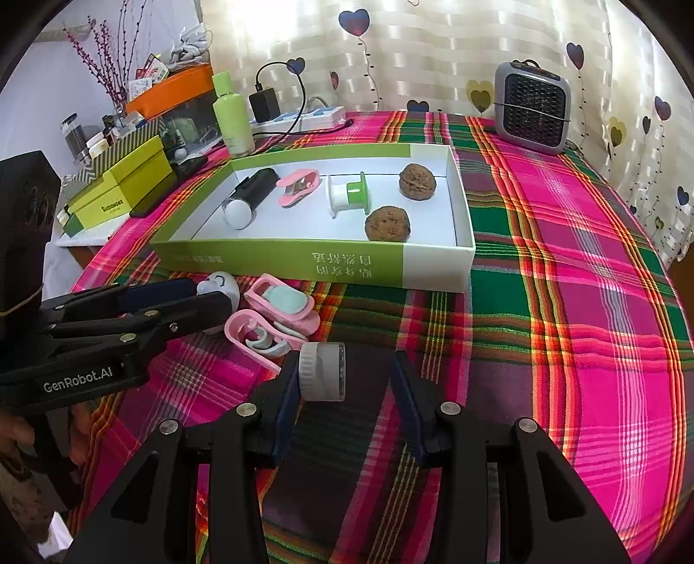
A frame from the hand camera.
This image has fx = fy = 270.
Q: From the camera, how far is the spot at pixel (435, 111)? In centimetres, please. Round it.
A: Around 43 cm.
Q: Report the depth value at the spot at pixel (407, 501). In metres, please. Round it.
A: Close to 0.08 m.
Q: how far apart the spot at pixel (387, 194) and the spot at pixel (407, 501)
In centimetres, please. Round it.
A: Straight line: 22 cm.
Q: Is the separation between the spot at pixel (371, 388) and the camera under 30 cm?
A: yes
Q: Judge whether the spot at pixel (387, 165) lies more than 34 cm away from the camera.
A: no
